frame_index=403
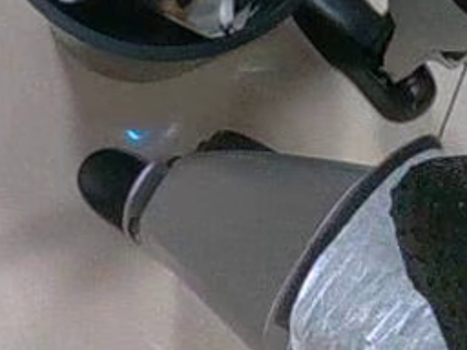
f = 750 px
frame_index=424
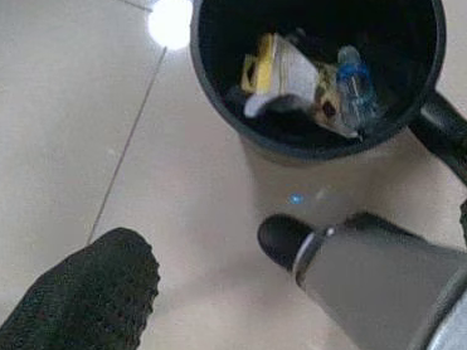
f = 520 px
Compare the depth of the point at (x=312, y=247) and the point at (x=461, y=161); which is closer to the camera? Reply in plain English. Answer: I'd say the point at (x=312, y=247).
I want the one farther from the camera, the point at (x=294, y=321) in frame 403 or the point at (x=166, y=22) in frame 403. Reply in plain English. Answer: The point at (x=166, y=22) in frame 403, by depth.
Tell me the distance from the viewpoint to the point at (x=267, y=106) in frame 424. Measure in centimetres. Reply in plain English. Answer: It's 61.5 cm away.
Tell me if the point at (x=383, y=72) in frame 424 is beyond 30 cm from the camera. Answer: yes
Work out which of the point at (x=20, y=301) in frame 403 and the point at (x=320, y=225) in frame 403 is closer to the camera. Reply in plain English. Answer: Looks like the point at (x=320, y=225) in frame 403.
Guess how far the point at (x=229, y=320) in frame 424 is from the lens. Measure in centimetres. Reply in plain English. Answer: Estimated at 67.2 cm.
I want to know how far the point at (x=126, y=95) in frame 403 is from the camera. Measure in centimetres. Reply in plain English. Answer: Approximately 68.8 cm.
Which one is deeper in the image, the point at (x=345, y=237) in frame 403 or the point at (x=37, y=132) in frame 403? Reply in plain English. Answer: It would be the point at (x=37, y=132) in frame 403.
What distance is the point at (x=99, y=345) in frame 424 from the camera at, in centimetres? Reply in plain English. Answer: The camera is 7.7 cm from the point at (x=99, y=345) in frame 424.
